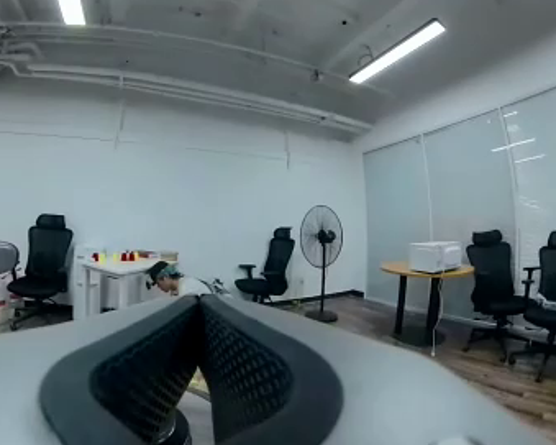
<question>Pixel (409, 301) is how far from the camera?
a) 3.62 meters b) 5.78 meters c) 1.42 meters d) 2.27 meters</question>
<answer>a</answer>
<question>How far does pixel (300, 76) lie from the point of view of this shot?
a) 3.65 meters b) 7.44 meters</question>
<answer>a</answer>
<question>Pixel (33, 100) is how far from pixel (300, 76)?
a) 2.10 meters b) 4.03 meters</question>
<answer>b</answer>
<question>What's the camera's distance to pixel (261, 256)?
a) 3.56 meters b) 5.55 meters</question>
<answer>a</answer>
